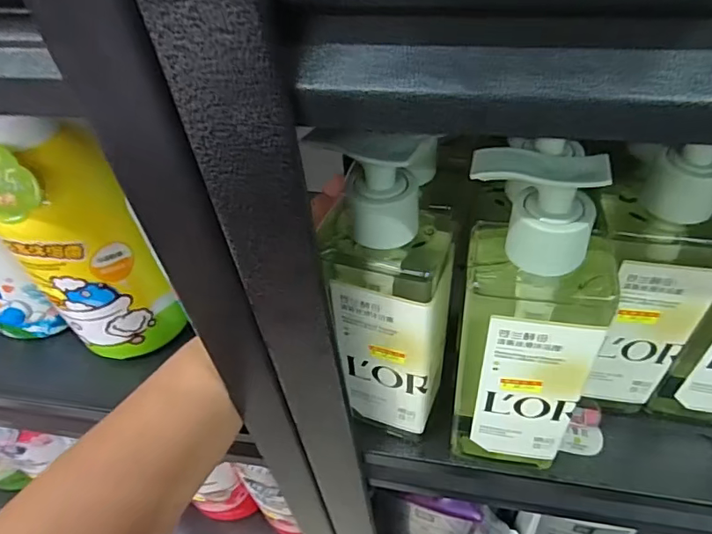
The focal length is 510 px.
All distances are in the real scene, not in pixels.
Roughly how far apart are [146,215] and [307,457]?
0.22 meters

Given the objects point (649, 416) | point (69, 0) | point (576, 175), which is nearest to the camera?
point (69, 0)

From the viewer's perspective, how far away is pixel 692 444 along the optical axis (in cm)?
33.7

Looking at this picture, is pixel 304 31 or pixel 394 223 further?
pixel 394 223

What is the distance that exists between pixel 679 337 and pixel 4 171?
41.2cm

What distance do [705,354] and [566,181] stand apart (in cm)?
18.4

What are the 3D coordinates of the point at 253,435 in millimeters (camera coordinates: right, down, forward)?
(-71, 119, 356)

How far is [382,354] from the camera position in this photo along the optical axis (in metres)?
0.29

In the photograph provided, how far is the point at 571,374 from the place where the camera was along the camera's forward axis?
252mm

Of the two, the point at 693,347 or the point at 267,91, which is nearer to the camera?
the point at 267,91

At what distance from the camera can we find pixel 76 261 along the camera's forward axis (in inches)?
13.90

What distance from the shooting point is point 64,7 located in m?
0.16

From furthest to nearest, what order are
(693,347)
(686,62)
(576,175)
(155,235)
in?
1. (693,347)
2. (155,235)
3. (576,175)
4. (686,62)

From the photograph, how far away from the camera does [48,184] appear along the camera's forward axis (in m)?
0.33

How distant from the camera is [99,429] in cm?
30.5

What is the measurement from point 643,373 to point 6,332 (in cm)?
50.9

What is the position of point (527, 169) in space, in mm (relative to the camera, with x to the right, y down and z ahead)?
(70, -39, 205)

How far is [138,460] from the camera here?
11.56 inches

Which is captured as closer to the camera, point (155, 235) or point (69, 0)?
point (69, 0)

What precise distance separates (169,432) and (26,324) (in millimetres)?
224

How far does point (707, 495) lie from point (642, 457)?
0.04 m

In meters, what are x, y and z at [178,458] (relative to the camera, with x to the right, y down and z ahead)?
(-0.104, 0.113, 0.301)

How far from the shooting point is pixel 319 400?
30.1 cm
